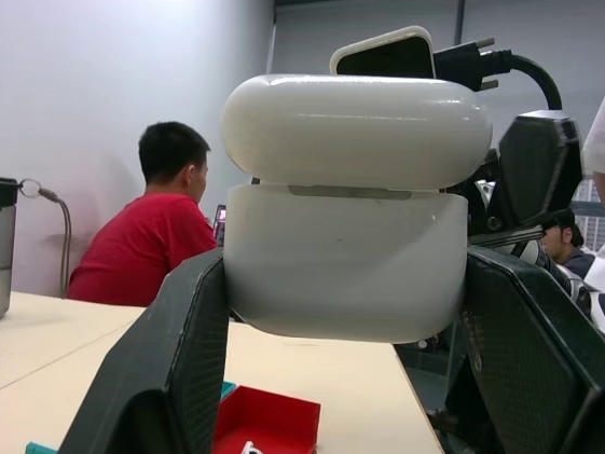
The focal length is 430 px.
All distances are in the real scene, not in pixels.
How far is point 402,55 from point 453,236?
5.00 inches

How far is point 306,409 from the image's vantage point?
345 millimetres

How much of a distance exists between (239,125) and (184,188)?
1.14 meters

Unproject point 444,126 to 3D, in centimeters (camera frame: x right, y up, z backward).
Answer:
(2.7, 1.9, -8.1)

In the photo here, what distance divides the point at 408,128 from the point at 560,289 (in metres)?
0.04

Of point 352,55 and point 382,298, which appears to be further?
point 352,55

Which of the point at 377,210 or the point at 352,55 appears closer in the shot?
the point at 377,210

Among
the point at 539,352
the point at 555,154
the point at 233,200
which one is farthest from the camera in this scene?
the point at 555,154

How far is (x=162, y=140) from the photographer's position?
114.2cm

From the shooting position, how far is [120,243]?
1028 millimetres

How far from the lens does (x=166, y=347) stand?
0.206 feet

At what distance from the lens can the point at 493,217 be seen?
20.7 cm

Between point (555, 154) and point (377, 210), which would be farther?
point (555, 154)

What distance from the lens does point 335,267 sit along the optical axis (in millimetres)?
87

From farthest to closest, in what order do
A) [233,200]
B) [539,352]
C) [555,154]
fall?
[555,154], [233,200], [539,352]

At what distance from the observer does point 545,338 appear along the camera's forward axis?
0.06m

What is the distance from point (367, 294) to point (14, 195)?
0.72 m

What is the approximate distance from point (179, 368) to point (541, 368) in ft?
0.18

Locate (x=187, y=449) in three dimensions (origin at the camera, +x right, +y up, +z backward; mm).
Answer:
(-18, -34, -64)

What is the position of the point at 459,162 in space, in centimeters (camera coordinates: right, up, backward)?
(3.1, 1.3, -8.3)

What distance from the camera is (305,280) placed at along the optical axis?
8.7cm

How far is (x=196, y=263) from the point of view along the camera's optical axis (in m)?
0.09
